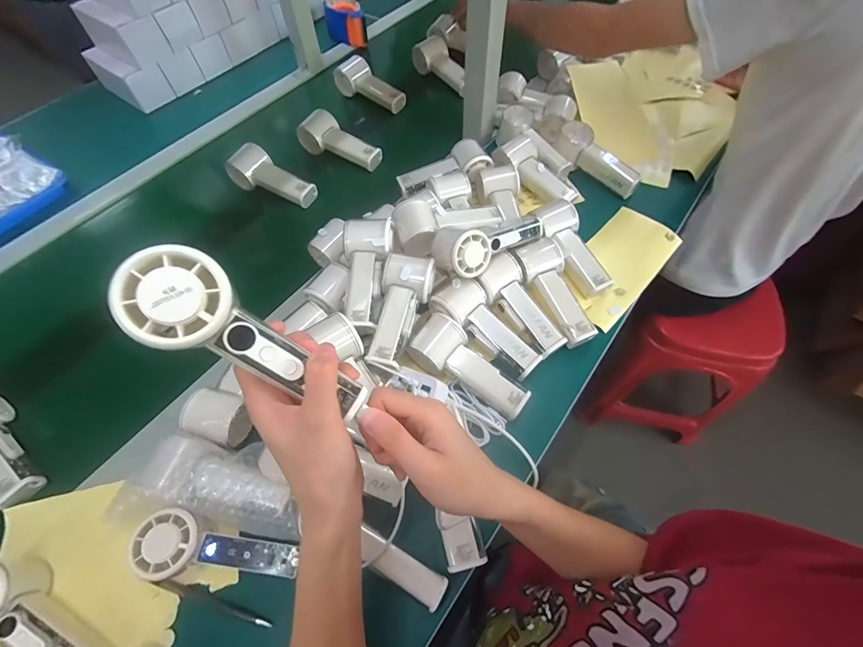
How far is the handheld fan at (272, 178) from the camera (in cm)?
65.9
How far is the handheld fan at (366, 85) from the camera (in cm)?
78.2
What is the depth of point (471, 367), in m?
0.440
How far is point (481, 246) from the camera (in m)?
0.492
